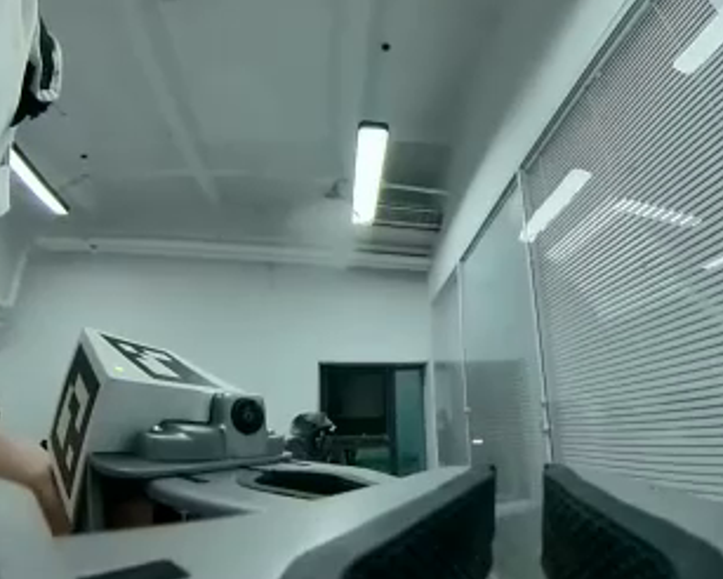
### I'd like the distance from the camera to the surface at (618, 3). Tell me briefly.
The camera depth at the surface at (618, 3) is 0.86 m.

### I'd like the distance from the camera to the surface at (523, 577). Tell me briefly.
The camera depth at the surface at (523, 577) is 1.52 m.

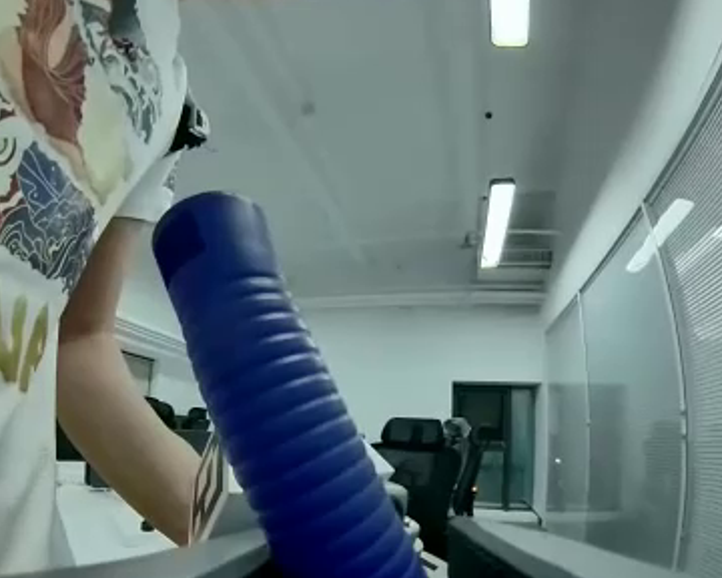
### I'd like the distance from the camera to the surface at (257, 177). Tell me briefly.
The camera depth at the surface at (257, 177) is 3.88 m.

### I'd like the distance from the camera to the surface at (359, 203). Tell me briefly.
The camera depth at the surface at (359, 203) is 4.18 m.

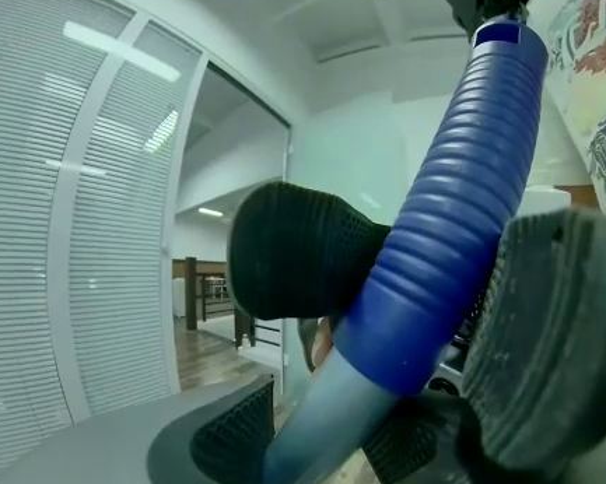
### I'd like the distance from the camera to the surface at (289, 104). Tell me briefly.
The camera depth at the surface at (289, 104) is 1.84 m.

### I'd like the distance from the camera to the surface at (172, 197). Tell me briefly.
The camera depth at the surface at (172, 197) is 1.00 m.

